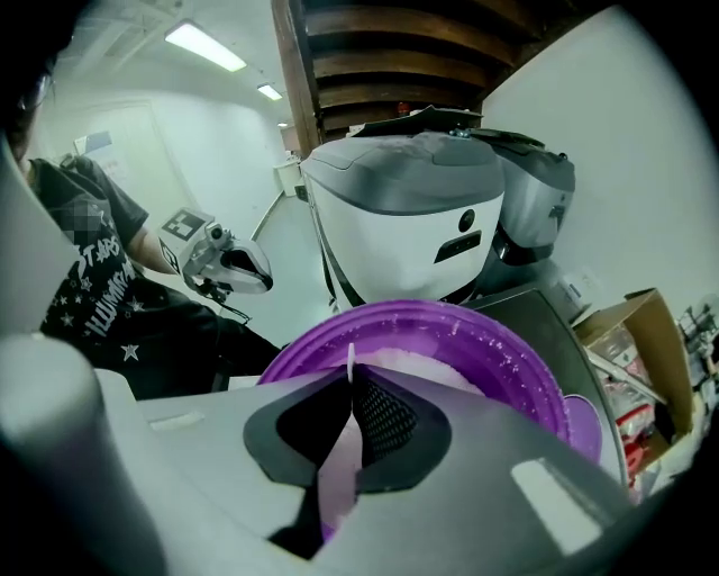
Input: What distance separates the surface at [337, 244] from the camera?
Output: I'd estimate 0.436 metres.
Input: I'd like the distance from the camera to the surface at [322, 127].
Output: Its depth is about 1.053 metres.
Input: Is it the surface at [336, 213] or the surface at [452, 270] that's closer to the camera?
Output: It's the surface at [336, 213].
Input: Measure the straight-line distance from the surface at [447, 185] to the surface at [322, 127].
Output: Roughly 1.389 metres.
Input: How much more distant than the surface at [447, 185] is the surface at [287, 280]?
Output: Approximately 1.347 metres.
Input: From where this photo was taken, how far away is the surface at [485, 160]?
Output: That's 0.249 metres.
